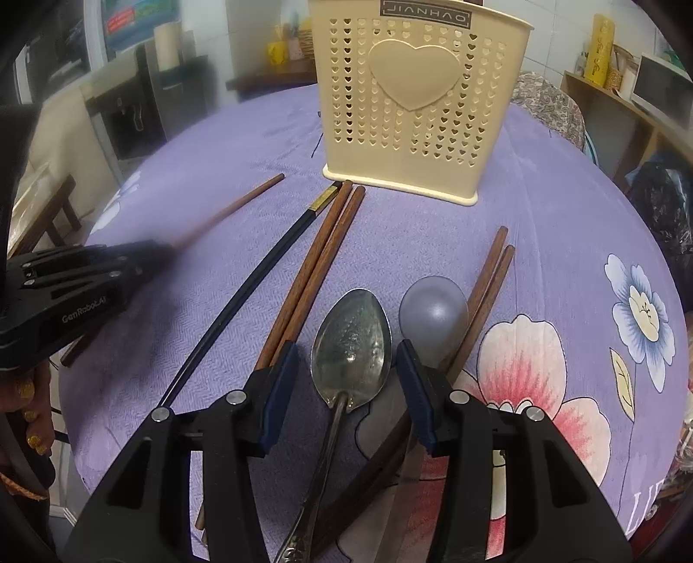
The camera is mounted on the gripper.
the purple floral tablecloth located at (563, 182) depth ... 23 cm
the tarnished metal spoon located at (351, 346) depth ... 11 cm
pixel (496, 395) depth ... 11 cm
pixel (284, 429) depth ... 10 cm
pixel (418, 333) depth ... 13 cm
pixel (213, 284) depth ... 15 cm
estimated depth of pixel (472, 153) ... 16 cm
pixel (392, 94) distance to camera ... 14 cm
